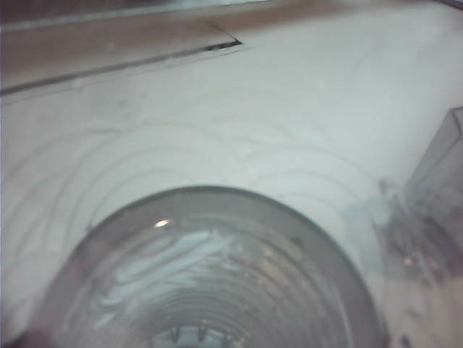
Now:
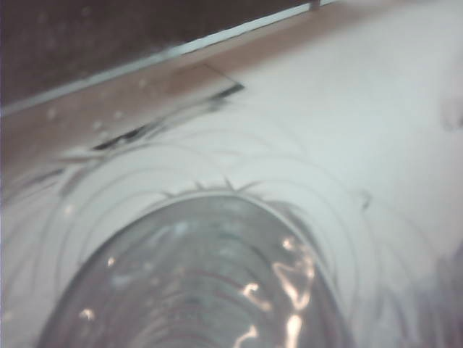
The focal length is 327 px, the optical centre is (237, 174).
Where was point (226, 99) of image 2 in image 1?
[225, 51]
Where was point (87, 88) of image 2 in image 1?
[90, 20]
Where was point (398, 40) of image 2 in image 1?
[378, 32]
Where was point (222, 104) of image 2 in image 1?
[223, 54]
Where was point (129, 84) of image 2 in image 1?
[132, 24]
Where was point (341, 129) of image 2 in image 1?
[330, 88]
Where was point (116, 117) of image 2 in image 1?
[121, 47]
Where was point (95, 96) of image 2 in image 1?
[99, 28]
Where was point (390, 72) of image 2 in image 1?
[371, 53]
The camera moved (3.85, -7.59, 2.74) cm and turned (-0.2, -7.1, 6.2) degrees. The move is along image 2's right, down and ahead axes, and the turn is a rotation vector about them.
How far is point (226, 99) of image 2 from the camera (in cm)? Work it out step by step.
Same point in image 1: (225, 51)
Lens distortion: small
With the camera's turn undone = (225, 51) rotated by (0.2, 7.1, -6.2) degrees = (252, 49)
Parallax in y = 49 − 99 = -50 px
Pixels from centre = 49 − 174 = -125 px
Depth = (focal length × move down − pixels from centre × move ahead) ÷ parallax = (327 × (-7.59) − (-125) × 2.74) ÷ (-50) = (-2481.93 − (-342.5)) ÷ (-50) = -2139.43 ÷ (-50) = 42.8 cm
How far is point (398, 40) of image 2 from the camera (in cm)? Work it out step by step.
Same point in image 1: (378, 32)
Lens distortion: small
With the camera's turn undone = (378, 32) rotated by (0.2, 7.1, -6.2) degrees = (411, 4)
Parallax in y = 4 − 40 = -36 px
Pixels from centre = 4 − 174 = -170 px
Depth = (focal length × move down − pixels from centre × move ahead) ÷ parallax = (327 × (-7.59) − (-170) × 2.74) ÷ (-36) = (-2481.93 − (-465.8)) ÷ (-36) = -2016.13 ÷ (-36) = 56.0 cm
